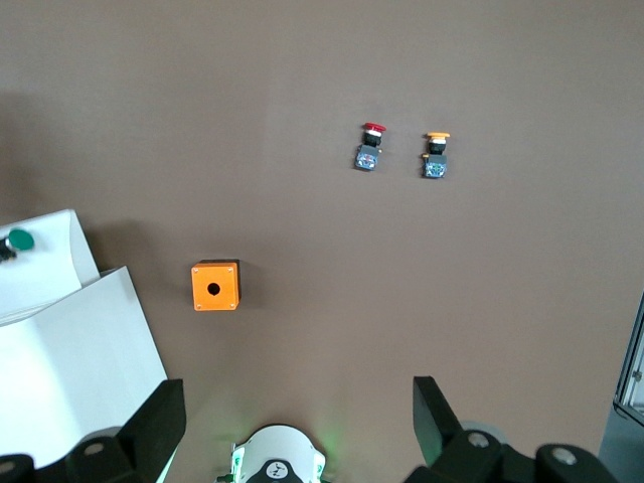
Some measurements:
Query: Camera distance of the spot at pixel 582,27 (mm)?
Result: 669 mm
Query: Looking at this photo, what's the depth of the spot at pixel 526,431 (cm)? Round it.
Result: 81 cm
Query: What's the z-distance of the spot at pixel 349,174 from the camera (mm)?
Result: 703 mm
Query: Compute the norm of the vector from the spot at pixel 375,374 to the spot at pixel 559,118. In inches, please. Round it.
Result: 23 in
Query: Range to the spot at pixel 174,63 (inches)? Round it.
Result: 26 in
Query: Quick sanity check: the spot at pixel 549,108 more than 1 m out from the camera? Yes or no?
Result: no
